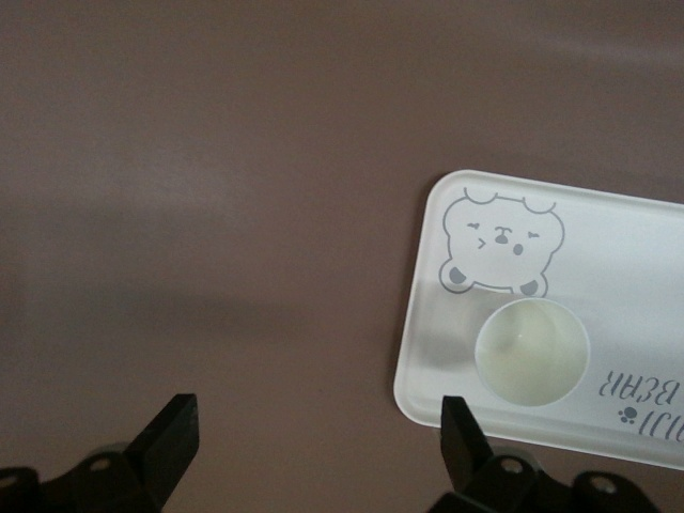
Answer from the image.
Q1. Is the cup at x=530, y=342 still farther away than 40 centimeters along the line the tool tip is pointing?
A1. No

Q2. which direction should the robot hand go, and how much, to face the tray at x=602, y=253 straight on
(Unit: centimeters)
A2. 22.9 right, 5.2 up

Q3. Tell me how far into the scene the tray at x=602, y=253 sits, measured from the camera. (Unit: centimeters) Just the number.
A3. 35.0

